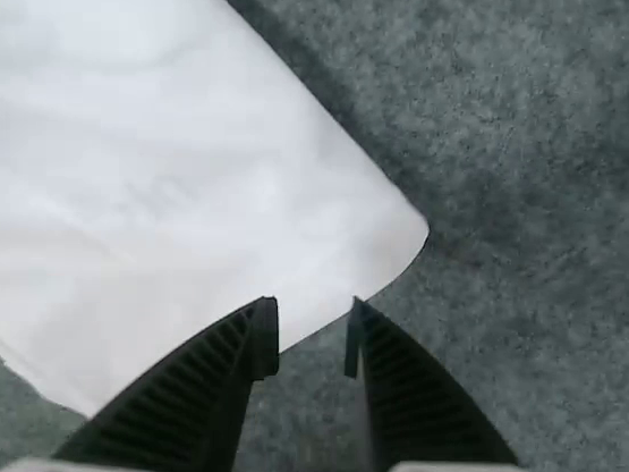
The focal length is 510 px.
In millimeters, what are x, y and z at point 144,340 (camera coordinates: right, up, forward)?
(-65, -40, 196)

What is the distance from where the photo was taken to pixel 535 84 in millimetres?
159

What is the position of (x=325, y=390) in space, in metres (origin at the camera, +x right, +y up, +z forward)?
(0.005, -0.063, 0.209)

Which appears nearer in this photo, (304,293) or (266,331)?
(266,331)

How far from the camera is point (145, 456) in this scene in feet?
0.265

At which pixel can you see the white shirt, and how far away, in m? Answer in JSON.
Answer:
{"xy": [108, 163], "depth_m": 0.167}

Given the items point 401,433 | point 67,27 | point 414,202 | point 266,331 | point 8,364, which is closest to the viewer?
point 401,433

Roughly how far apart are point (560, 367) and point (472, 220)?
0.078 meters

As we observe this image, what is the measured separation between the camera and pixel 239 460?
0.225m

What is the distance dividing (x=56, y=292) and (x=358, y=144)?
0.396 ft

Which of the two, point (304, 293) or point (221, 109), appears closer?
point (221, 109)

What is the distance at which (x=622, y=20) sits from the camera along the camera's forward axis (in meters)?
0.152

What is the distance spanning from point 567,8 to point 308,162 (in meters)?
0.089

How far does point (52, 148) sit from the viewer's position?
0.165 m

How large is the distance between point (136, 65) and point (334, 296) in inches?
3.97

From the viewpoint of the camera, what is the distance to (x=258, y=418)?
0.706ft

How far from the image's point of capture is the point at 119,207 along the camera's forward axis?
0.565ft

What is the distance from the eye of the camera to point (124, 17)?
0.149m
